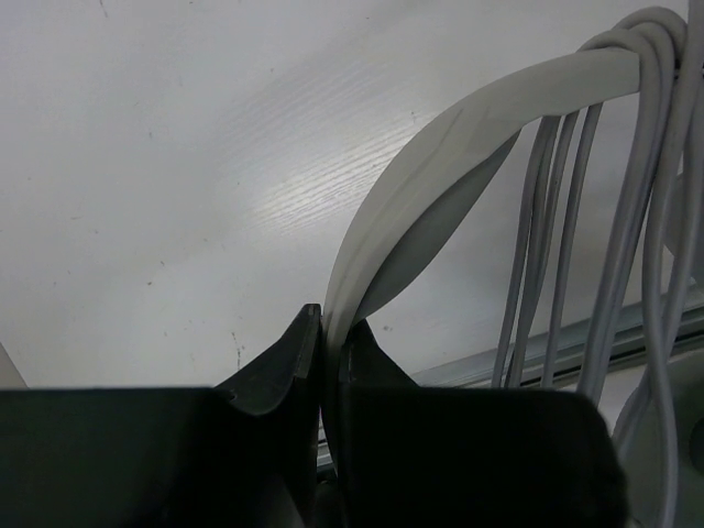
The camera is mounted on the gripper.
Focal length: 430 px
Question: I need to know: is the headband seen at 440,143 over 20 centimetres from the camera?
Answer: no

Question: Would the spot at pixel 320,124 be farther from the viewpoint than the spot at pixel 600,50?
Answer: yes

Question: the camera and the spot at pixel 492,233 more than 60 centimetres apart?
Answer: no

Question: How much distance separates the camera from the spot at pixel 453,52?
Answer: about 28.7 centimetres

Question: Depth reading at the spot at pixel 252,51?
Answer: about 31.9 centimetres

Question: how far away is the spot at pixel 377,79 from the camera in this shot
Answer: about 30.3 centimetres

